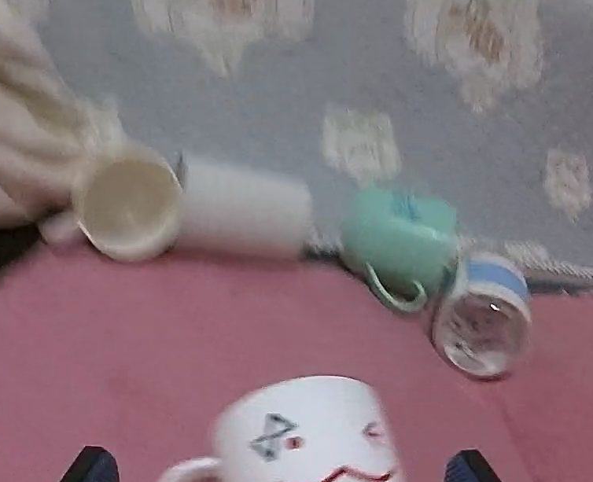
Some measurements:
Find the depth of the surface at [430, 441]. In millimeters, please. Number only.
281
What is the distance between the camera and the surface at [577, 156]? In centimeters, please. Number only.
56.0
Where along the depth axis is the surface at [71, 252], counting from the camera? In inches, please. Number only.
13.9
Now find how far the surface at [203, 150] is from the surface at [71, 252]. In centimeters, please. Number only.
18.9
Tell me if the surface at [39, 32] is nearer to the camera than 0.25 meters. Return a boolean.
false
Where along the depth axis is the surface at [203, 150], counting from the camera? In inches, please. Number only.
19.4
